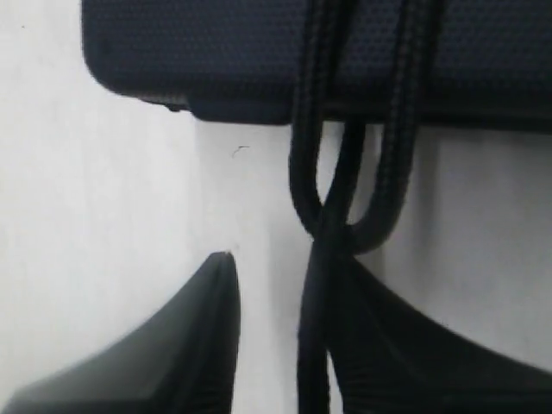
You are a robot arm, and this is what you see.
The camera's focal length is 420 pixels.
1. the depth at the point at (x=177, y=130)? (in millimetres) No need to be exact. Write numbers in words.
one hundred seventy-four millimetres
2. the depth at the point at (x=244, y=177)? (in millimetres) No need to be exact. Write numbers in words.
one hundred sixty-four millimetres
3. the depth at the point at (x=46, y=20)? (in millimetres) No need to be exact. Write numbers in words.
one hundred ninety-eight millimetres
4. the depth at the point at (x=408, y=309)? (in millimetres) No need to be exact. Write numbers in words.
eighty-one millimetres
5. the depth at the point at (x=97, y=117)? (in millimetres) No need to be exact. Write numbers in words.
one hundred eighty-nine millimetres
